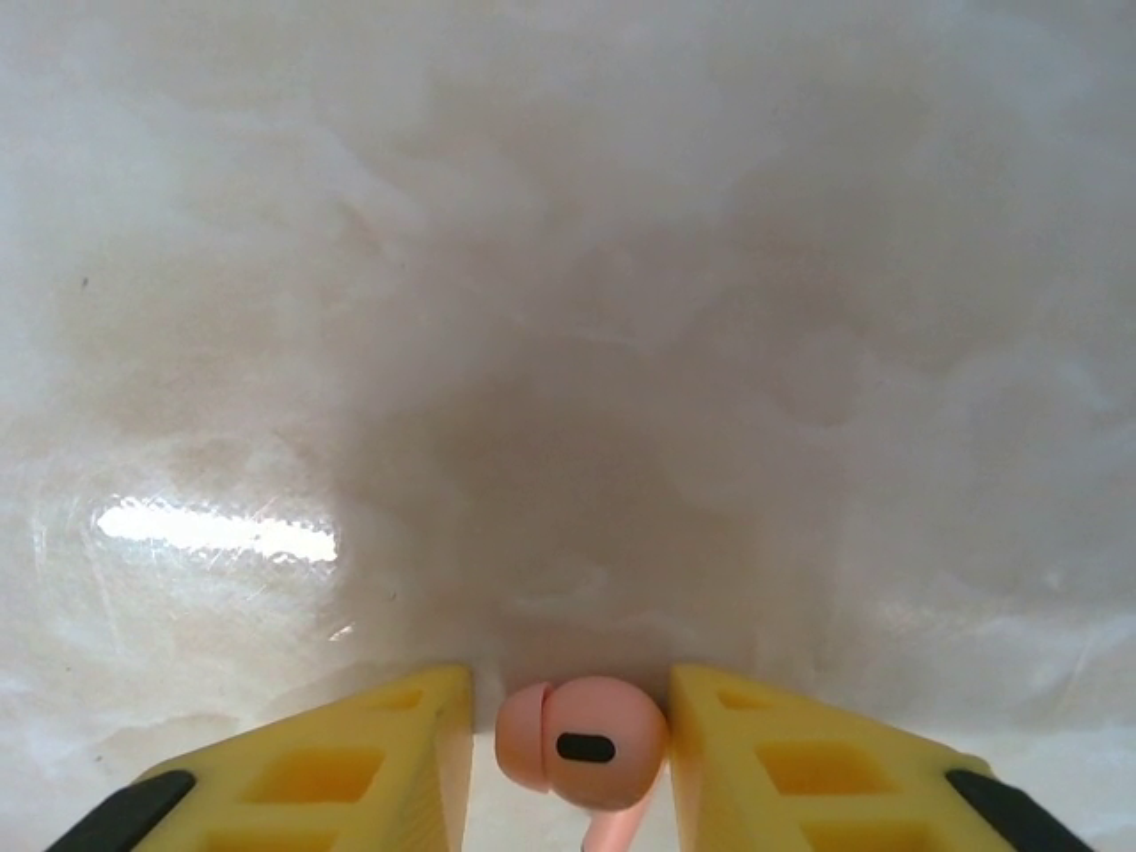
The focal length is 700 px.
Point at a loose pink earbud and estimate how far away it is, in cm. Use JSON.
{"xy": [581, 744], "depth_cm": 8.5}
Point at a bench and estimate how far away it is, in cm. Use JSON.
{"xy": [568, 355], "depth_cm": 7.7}
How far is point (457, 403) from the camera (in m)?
0.079
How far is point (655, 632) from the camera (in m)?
0.090
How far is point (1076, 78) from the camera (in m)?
0.068
